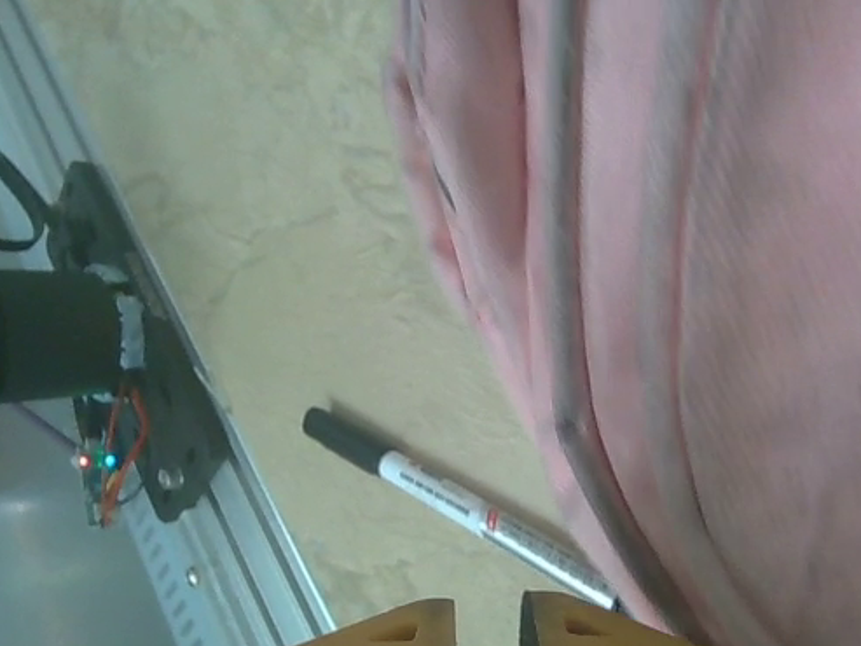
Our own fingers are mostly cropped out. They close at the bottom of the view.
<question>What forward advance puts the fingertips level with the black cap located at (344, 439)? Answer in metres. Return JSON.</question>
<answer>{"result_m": 0.142}</answer>
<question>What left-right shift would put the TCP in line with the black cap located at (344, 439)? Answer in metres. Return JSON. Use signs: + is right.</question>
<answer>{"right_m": -0.054}</answer>
